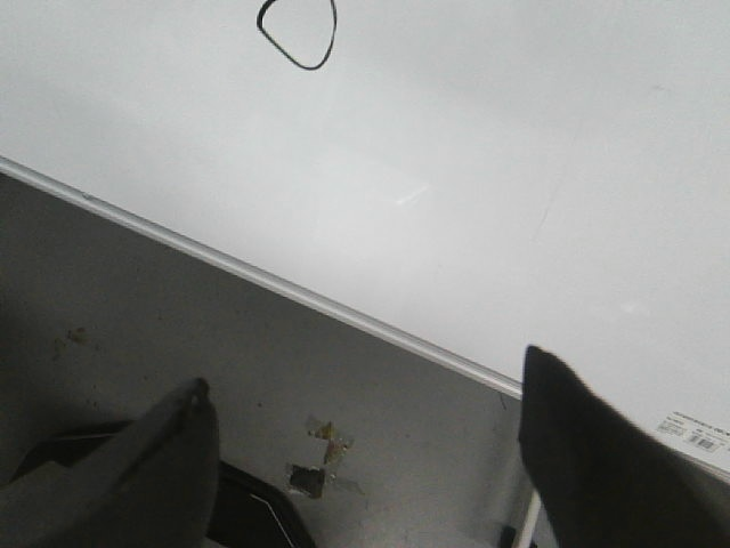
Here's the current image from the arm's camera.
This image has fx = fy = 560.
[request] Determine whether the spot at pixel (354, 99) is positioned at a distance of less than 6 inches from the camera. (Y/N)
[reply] N
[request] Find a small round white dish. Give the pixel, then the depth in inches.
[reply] I don't see the small round white dish anywhere in the frame.
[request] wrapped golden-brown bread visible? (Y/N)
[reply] N
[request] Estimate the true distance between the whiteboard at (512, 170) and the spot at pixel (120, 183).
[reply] About 12.6 inches, straight-line.
